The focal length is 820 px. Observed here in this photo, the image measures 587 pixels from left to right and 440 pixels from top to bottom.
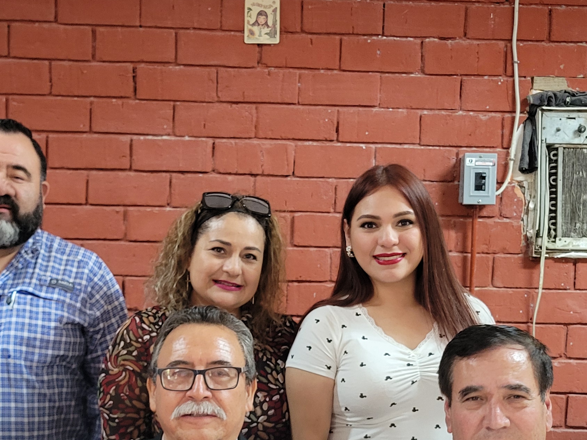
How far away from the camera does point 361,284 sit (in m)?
2.24

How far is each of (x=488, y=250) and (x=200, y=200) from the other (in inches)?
47.2

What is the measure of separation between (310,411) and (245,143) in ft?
4.57

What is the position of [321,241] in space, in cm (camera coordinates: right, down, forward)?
(10, 9, 321)

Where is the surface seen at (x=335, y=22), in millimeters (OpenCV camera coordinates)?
(152, -734, 3231)

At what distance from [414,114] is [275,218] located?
3.65ft

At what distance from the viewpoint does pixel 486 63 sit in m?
3.28

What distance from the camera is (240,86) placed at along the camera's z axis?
3.20 meters

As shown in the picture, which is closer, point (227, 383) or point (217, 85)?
point (227, 383)

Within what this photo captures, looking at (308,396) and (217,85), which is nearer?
(308,396)

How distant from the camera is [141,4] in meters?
3.18

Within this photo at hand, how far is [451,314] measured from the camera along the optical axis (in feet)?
7.05

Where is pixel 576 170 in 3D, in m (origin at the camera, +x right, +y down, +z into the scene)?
(1.08, -0.18, 3.26)

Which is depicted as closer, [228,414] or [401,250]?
[228,414]

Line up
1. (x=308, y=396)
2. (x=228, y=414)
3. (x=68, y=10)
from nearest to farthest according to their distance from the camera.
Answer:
(x=228, y=414) → (x=308, y=396) → (x=68, y=10)

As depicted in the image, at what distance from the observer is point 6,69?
312 centimetres

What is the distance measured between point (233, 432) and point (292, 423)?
48 cm

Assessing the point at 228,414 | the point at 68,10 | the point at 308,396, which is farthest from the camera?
the point at 68,10

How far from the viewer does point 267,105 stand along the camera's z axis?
10.5 feet

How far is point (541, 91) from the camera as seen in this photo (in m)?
3.26

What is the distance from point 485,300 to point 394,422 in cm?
136

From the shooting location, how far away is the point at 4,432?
6.99 feet

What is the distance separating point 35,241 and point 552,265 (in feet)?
6.51
